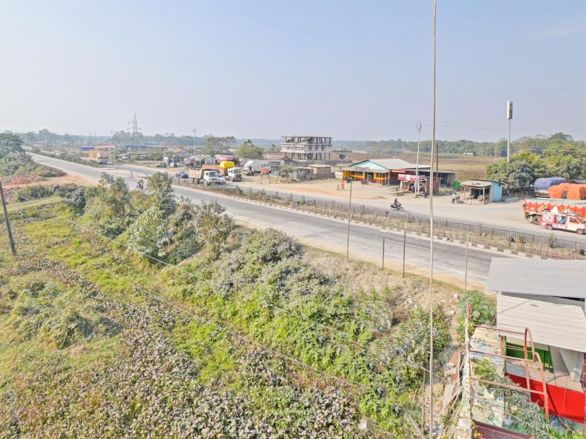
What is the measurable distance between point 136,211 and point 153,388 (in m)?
22.0

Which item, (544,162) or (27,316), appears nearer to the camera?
(27,316)

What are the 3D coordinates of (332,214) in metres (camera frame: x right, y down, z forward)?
(3.26, -0.42, 31.30)

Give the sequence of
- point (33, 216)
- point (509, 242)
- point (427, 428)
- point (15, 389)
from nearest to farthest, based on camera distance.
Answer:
point (427, 428) < point (15, 389) < point (509, 242) < point (33, 216)

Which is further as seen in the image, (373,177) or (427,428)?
(373,177)

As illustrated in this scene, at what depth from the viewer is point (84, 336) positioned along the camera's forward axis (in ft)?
51.6

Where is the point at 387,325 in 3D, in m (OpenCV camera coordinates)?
(3.41, 3.83, 13.76)

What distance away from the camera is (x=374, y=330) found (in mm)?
13748

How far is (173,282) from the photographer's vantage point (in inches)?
816

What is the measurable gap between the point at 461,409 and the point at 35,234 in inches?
1322

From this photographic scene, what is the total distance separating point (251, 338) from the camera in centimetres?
1554

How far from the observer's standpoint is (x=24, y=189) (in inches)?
1832

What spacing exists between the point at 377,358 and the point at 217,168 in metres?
55.3

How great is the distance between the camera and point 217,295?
61.1 ft

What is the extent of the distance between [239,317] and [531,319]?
1122 cm

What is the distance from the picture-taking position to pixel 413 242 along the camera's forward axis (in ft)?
76.2

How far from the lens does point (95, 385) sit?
12932 mm

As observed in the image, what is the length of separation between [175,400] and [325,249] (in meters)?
12.1

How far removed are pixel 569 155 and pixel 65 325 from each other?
67.7 metres

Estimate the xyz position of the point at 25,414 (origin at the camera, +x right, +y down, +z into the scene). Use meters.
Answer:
(-8.02, 5.84, 11.73)

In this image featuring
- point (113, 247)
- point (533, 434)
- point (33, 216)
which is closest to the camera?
point (533, 434)

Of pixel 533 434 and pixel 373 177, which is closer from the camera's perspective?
pixel 533 434

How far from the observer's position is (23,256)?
2561 centimetres
